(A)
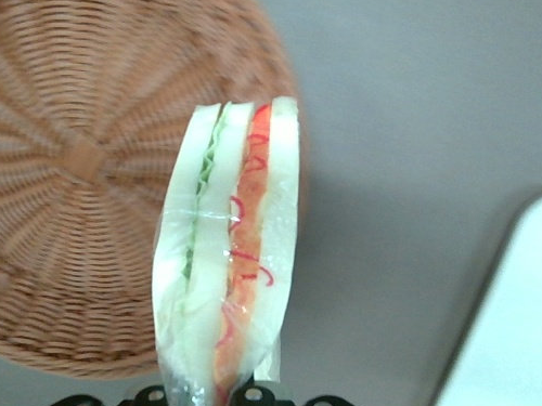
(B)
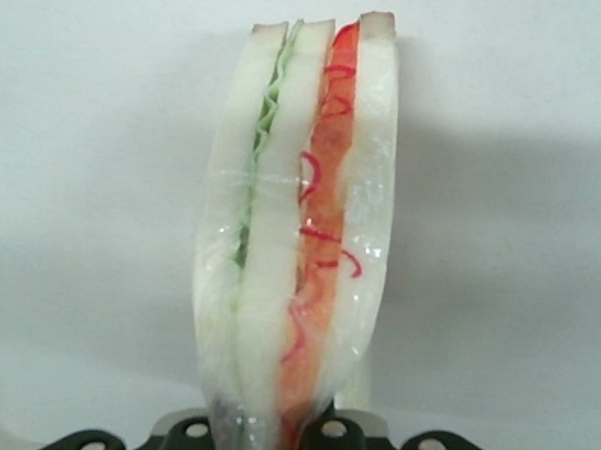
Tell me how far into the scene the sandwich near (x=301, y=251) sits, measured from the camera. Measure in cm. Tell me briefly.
13.8 centimetres or so.
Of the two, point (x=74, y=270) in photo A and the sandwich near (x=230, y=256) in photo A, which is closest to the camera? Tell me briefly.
the sandwich near (x=230, y=256) in photo A
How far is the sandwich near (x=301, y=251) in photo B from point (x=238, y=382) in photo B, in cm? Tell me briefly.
Approximately 3.2 centimetres.
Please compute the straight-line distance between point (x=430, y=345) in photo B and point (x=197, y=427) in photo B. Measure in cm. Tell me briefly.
14.9 centimetres or so.
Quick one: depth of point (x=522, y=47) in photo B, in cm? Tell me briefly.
20.8 centimetres or so.
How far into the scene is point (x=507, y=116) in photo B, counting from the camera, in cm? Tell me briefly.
Roughly 21.7 centimetres.
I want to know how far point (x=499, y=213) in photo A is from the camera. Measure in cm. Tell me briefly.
30.1 centimetres from the camera.
